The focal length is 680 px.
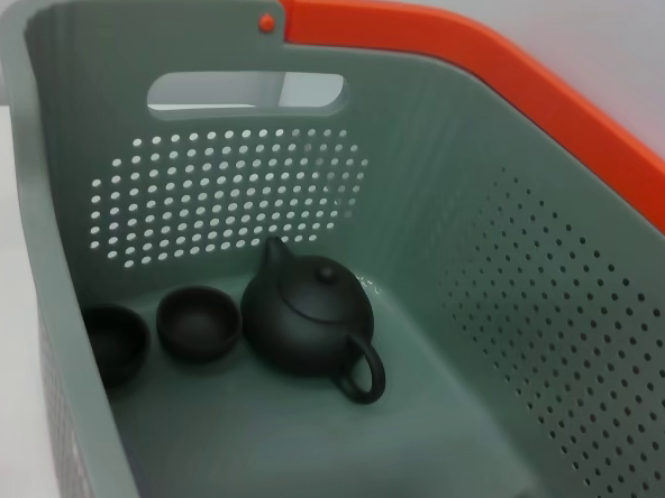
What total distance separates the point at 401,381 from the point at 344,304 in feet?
0.239

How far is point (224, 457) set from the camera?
357 millimetres

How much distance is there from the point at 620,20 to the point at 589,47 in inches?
0.82

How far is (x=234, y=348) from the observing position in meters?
0.408

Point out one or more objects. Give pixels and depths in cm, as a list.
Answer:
- dark teapot (308, 317): 38.2 cm

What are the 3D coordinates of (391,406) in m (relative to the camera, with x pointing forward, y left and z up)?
(0.411, -0.036, -0.095)

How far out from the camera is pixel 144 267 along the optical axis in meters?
0.400

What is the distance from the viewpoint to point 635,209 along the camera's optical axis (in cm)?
32.3

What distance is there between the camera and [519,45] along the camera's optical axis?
392mm

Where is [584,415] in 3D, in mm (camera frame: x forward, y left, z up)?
(363, -134, -88)

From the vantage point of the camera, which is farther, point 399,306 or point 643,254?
point 399,306

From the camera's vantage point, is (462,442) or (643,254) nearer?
(643,254)

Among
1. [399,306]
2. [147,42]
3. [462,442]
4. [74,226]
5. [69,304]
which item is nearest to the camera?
[69,304]

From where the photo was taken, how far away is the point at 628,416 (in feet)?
1.119

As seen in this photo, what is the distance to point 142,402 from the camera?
1.204ft

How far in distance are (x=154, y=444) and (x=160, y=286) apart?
102 mm

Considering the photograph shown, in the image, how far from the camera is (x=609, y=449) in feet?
1.161

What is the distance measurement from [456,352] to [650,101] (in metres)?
0.191
